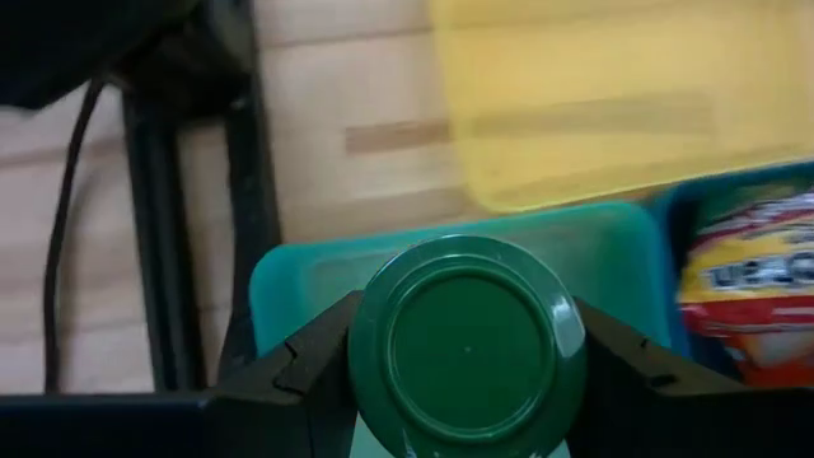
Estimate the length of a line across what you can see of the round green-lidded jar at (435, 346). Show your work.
Physical span ≈ 4.3 cm
Edges: (350, 346), (584, 346)
Span in the image = 584 − 350 = 234 px
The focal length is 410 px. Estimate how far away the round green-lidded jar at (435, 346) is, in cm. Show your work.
Depth = focal length × physical span / span in the image = 410 × 4.3 / 234 = 7.5 cm
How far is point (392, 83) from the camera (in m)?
0.255
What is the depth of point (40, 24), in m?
0.104
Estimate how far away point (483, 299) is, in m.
0.077
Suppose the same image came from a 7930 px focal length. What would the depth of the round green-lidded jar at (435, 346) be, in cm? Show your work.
Depth = focal length × physical span / span in the image = 7930 × 4.3 / 234 = 145.7 cm
